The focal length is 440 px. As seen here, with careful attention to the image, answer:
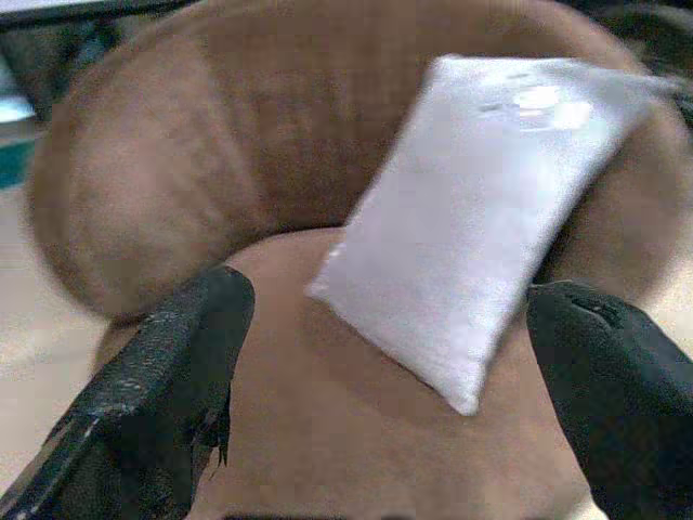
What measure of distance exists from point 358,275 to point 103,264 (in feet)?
1.070

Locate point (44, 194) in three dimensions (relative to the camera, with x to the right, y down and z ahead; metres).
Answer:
(-0.369, -0.081, 0.530)

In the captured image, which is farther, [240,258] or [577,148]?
[240,258]

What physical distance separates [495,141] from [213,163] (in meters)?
0.395

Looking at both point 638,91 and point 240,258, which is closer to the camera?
point 638,91

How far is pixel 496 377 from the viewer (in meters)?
0.518

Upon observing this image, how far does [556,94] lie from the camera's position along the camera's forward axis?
0.455 metres

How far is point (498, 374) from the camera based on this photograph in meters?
0.521

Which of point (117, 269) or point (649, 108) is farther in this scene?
point (117, 269)

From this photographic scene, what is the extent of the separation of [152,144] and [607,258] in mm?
593

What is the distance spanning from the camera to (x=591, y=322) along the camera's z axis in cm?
7.9

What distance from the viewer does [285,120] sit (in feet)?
2.126

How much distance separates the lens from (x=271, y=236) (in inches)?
29.83

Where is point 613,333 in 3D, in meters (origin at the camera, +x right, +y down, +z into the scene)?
(0.045, 0.012, 0.074)

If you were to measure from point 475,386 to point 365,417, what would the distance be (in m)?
0.126

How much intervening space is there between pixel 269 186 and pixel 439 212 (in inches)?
12.14

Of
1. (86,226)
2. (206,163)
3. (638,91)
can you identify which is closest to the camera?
(638,91)

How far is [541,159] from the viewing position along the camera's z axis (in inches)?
17.85

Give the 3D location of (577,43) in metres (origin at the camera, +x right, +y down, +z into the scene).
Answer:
(0.285, -0.271, 0.543)

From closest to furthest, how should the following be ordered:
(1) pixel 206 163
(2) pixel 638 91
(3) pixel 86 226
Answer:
(2) pixel 638 91
(3) pixel 86 226
(1) pixel 206 163

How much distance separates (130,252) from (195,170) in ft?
0.478

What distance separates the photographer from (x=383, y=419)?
0.486m

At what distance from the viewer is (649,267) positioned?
1.646 feet
